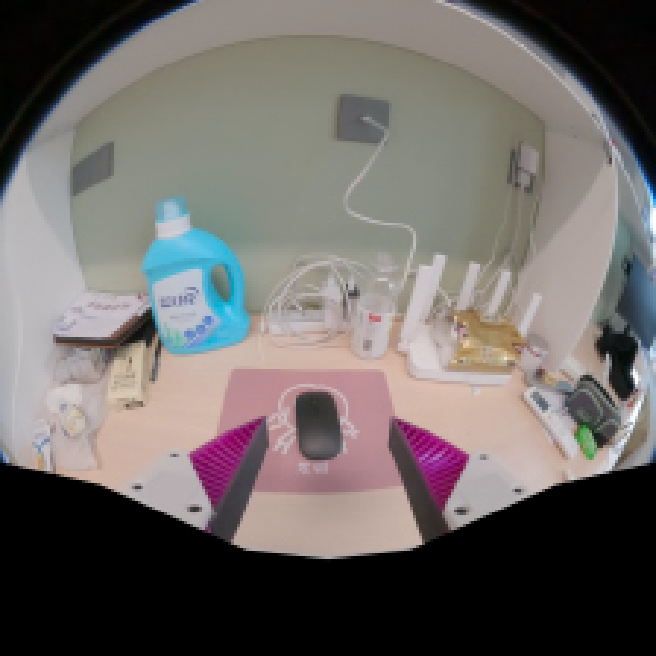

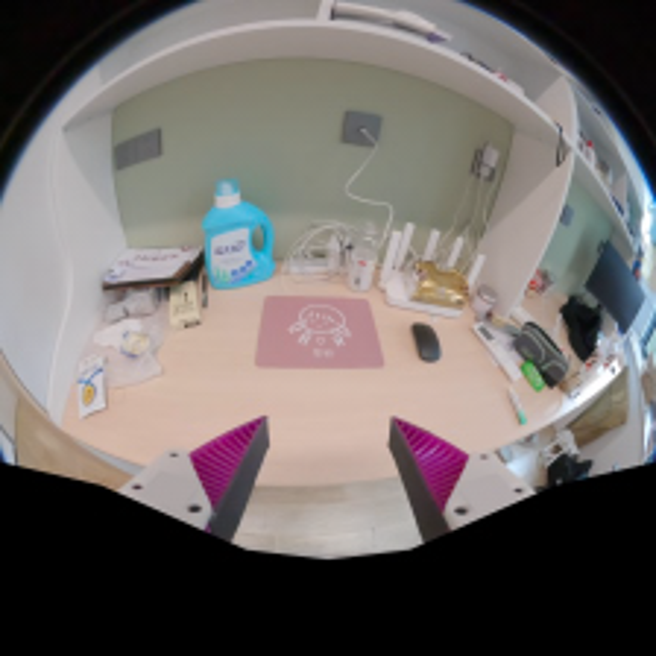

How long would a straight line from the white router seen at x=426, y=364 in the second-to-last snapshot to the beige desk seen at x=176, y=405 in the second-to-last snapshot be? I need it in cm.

about 41.5 centimeters

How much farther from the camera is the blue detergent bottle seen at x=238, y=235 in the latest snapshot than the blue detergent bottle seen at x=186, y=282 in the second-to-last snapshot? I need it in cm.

18.4 centimeters

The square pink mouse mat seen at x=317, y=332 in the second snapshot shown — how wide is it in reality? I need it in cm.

about 26.2 centimeters

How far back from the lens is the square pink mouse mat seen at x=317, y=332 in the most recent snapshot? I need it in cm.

about 56.1 centimeters

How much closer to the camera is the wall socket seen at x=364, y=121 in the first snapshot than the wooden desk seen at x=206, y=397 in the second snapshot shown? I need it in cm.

10.7 centimeters

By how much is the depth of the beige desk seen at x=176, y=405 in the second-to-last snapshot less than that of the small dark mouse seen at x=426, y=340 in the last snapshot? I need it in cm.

19.4 centimeters

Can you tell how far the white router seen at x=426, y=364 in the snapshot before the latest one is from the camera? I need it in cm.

about 40.9 centimeters

